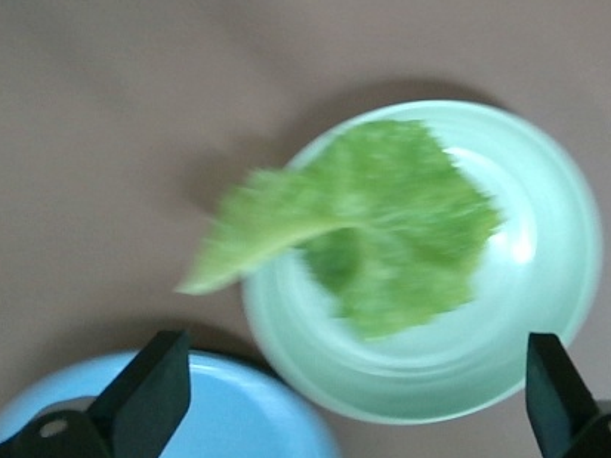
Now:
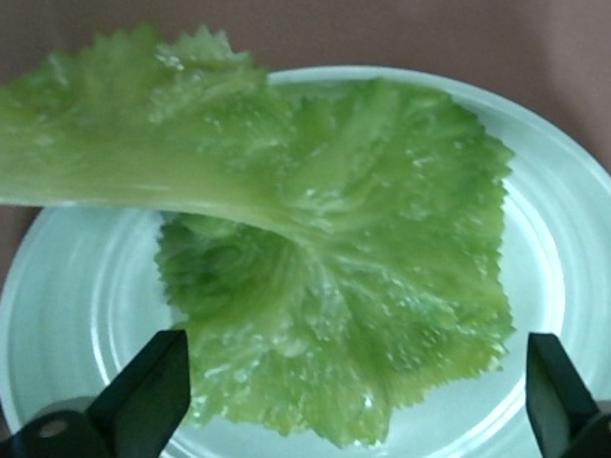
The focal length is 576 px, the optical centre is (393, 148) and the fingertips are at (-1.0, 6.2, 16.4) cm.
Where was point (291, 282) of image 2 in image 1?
[365, 245]
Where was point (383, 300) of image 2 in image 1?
[415, 226]
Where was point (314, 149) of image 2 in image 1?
[332, 184]
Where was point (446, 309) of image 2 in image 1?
[447, 210]
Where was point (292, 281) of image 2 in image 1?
[365, 244]
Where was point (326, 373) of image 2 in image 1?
[418, 277]
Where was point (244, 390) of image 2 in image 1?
[388, 311]
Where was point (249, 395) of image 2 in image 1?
[392, 311]
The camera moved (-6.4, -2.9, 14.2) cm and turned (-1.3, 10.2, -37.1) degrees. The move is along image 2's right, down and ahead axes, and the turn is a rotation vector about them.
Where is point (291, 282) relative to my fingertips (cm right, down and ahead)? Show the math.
Match in image 1: (365, 245)
Lens distortion: small
Without the rotation = (365, 245) rotated by (1.3, -10.2, 37.1) degrees = (217, 165)
Disparity in y = 165 - 282 = -117 px
Pixels from centre = 165 - 148 = 17 px
Depth = (focal length * move down - pixels from centre * move ahead) / disparity = (576 * (-2.9) - 17 * 14.2) / (-117) = (-1670.4 - 241.4) / (-117) = -1911.8 / (-117) = 16.3 cm
Right of the camera = (x - centre x) * depth / focal length = (291 - 393) * 16.3 / 576 = -2.9 cm
Down from the camera = (y - centre y) * depth / focal length = (282 - 148) * 16.3 / 576 = 3.8 cm
Offset = (right, down, depth) - fingertips = (-2.9, 3.8, 16.3) - (-1.0, 6.2, 16.4) = (-1.9, -2.4, -0.1) cm
Would the fingertips close on that exact spot? no
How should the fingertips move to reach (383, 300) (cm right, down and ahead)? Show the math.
Match in image 1: (415, 226)
Lens distortion: small
Without the rotation = (415, 226) rotated by (1.3, -10.2, 37.1) degrees = (271, 180)
Disparity in y = 180 - 300 = -120 px
Pixels from centre = 180 - 148 = 32 px
Depth = (focal length * move down - pixels from centre * move ahead) / disparity = (576 * (-2.9) - 32 * 14.2) / (-120) = (-1670.4 - 454.4) / (-120) = -2124.8 / (-120) = 17.7 cm
Right of the camera = (x - centre x) * depth / focal length = (383 - 393) * 17.7 / 576 = -0.3 cm
Down from the camera = (y - centre y) * depth / focal length = (300 - 148) * 17.7 / 576 = 4.7 cm
Offset = (right, down, depth) - fingertips = (-0.3, 4.7, 17.7) - (-1.0, 6.2, 16.4) = (0.7, -1.5, 1.3) cm
Would the fingertips close on that exact spot? maybe
